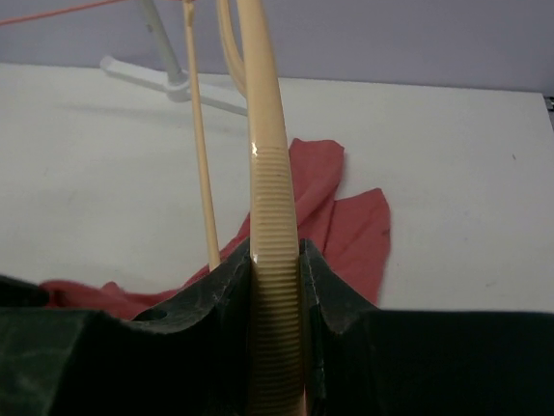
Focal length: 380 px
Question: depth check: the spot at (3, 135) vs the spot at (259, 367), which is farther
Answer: The spot at (3, 135), it's more distant.

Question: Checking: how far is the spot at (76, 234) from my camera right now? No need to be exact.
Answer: Somewhere near 22 inches.

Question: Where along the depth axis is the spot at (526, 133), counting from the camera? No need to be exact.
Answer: I'd say 23 inches.

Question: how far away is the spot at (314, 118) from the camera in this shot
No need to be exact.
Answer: Roughly 25 inches from the viewpoint.

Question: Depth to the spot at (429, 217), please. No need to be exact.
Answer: It's roughly 20 inches from the lens.

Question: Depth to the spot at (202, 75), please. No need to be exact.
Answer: I'd estimate 29 inches.

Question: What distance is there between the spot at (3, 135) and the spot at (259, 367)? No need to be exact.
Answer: 31 inches

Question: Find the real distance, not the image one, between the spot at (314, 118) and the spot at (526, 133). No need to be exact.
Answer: The distance is about 13 inches.

